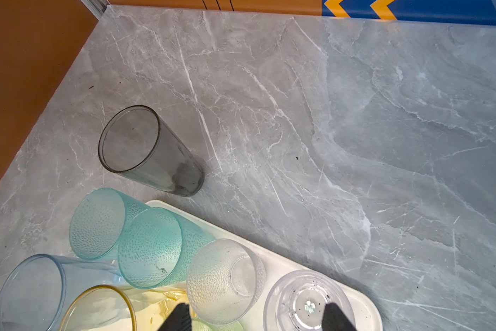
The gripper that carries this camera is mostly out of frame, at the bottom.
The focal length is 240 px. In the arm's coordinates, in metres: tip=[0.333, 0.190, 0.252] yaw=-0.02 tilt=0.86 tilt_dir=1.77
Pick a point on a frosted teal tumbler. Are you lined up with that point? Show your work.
Frosted teal tumbler: pixel (161, 240)
Going straight down, the gripper lands at: (295, 291)
Gap right in the picture: about -0.136 m
Gap up in the picture: about 0.046 m
Picture right, in the arm's axes = (cos(yaw), sin(yaw)) = (cos(-0.02), sin(-0.02)) = (1.000, -0.020)
Picture up, in the arm's axes = (-sin(yaw), cos(yaw)) = (0.020, 1.000)
Move = gap right * picture right + gap up * picture up = -0.136 * (1.000, -0.020) + 0.046 * (0.020, 1.000) = (-0.135, 0.049) m
Target = tip + move = (0.333, 0.190) + (-0.135, 0.049) = (0.198, 0.239) m
Distance to move = sqrt((-0.135)^2 + 0.049^2) = 0.144 m
Lined up (within 0.02 m)? 0.144 >= 0.02, so no
